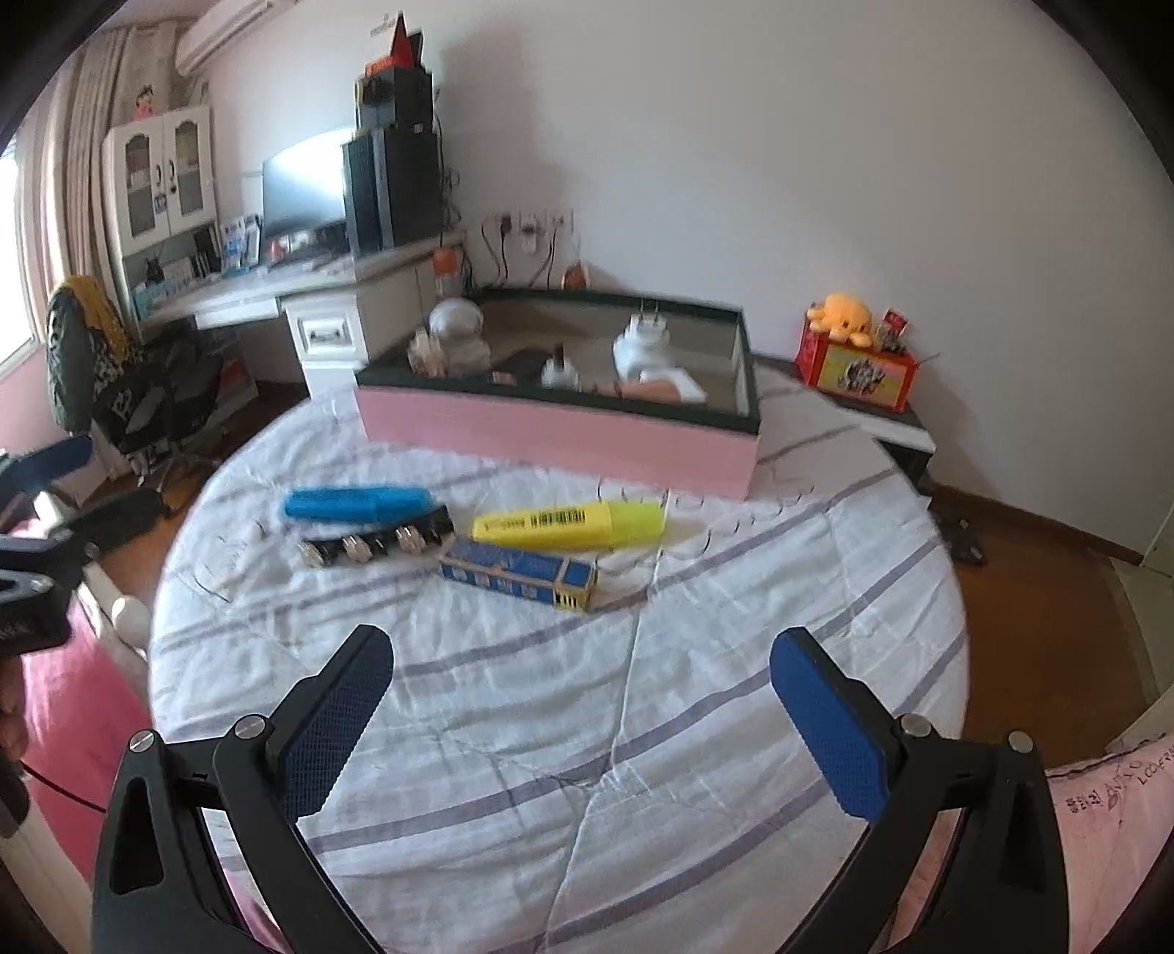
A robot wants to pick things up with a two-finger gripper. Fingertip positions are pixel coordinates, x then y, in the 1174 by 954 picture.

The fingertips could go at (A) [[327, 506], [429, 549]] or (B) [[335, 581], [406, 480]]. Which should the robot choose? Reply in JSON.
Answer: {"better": "B", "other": "finger_hits_object"}

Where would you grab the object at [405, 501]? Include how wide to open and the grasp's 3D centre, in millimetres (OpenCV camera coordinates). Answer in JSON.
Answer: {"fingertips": [[348, 579], [368, 482]], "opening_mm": 85, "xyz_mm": [-129, 13, 246]}

